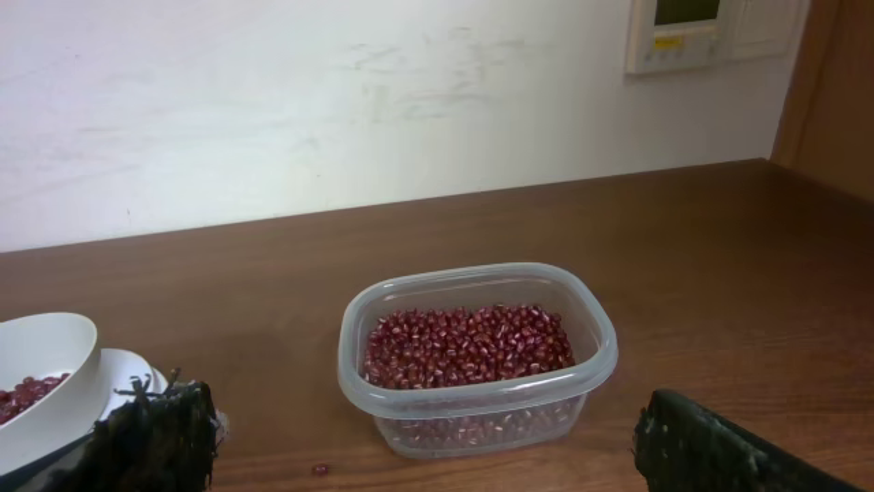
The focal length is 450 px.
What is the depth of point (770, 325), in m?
0.350
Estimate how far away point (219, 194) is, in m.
0.595
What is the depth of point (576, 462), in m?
0.264
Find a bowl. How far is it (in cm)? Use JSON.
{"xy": [429, 418], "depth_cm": 22.4}
